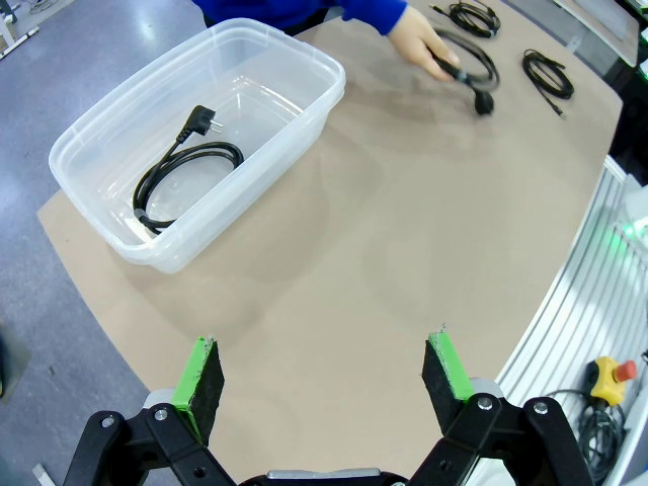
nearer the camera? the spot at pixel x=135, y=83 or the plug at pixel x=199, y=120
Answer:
the spot at pixel x=135, y=83
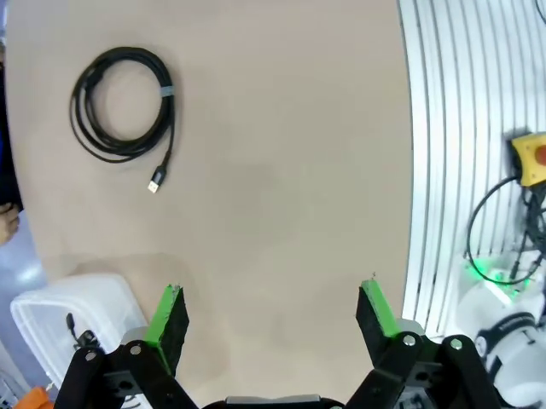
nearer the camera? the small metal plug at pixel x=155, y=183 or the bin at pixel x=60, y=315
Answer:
the small metal plug
